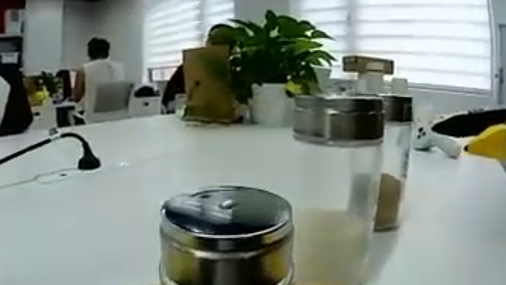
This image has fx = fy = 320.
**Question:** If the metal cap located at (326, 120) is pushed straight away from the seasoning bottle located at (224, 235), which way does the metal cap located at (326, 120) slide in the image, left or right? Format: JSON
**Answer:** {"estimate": "right"}

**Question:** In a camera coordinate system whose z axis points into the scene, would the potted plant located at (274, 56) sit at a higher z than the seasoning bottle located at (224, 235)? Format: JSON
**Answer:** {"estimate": "yes"}

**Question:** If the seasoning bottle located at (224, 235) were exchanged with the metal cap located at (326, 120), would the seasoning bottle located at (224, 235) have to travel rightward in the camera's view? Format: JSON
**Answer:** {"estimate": "yes"}

